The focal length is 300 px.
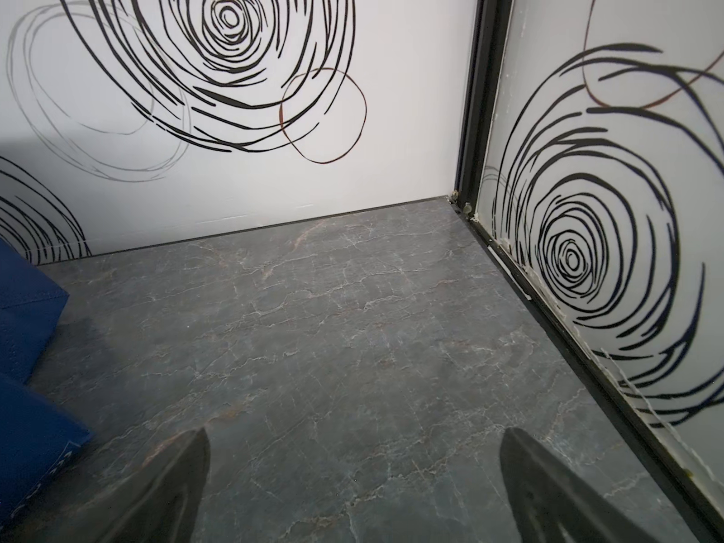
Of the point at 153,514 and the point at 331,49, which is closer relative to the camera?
the point at 153,514

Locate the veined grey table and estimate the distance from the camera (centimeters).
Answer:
[353,328], 30.4 centimeters

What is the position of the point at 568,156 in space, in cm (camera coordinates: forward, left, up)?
(30.8, -20.6, 10.7)

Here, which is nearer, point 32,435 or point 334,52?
point 32,435

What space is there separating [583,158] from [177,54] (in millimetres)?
465

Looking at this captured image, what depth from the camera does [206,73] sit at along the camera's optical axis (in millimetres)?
379

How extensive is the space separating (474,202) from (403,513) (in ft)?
1.391

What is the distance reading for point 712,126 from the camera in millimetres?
194

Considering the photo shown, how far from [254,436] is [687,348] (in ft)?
1.075

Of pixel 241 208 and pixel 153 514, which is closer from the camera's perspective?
pixel 153 514

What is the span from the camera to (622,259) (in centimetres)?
26.7

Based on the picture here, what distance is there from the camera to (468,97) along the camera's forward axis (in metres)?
0.422

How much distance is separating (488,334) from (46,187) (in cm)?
61.2

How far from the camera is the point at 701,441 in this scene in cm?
22.7

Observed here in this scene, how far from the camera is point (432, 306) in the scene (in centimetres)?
31.7

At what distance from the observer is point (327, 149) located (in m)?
0.451

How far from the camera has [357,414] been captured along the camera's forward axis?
241mm

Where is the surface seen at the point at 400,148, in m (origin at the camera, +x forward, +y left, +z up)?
(0.464, -0.058, 0.175)
